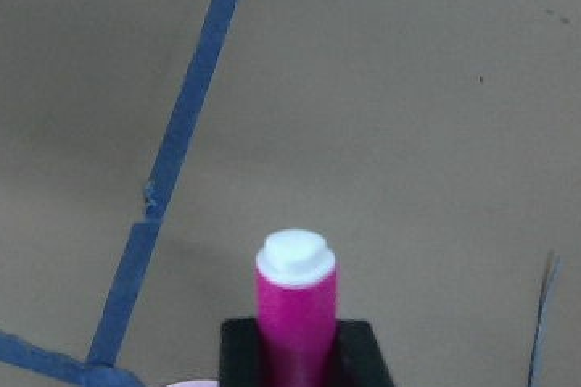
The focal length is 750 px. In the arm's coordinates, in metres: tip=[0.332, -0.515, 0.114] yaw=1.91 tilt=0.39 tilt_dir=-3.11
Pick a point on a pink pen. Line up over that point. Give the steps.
Pink pen: at (296, 268)
Where the gripper would land: (296, 368)
Error right in the picture ~ -0.004 m
Error up in the picture ~ 0.019 m
Picture right, in the arm's axes = (cos(yaw), sin(yaw)) = (cos(1.91), sin(1.91)) = (-0.333, 0.943)
Picture up, in the arm's axes = (-sin(yaw), cos(yaw)) = (-0.943, -0.333)
Move = error right * picture right + error up * picture up = -0.004 * (-0.333, 0.943) + 0.019 * (-0.943, -0.333) = (-0.017, -0.010) m
New position = tip + move = (0.332, -0.515) + (-0.017, -0.010) = (0.315, -0.525) m
Length of the move = sqrt((-0.017)**2 + (-0.010)**2) = 0.01972 m
Lined up before the move (within 0.02 m)? 0.01972 < 0.02, so yes
